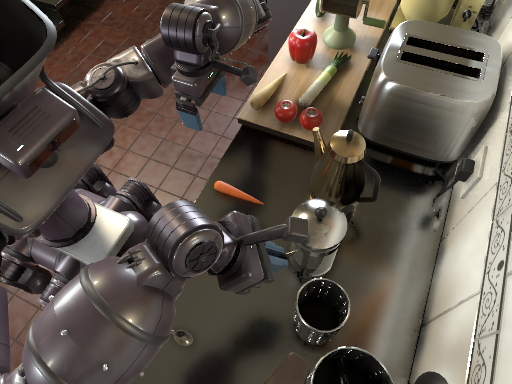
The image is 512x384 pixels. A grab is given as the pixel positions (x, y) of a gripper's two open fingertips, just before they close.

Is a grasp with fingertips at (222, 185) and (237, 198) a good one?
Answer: No

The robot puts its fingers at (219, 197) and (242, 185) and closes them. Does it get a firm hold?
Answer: Yes

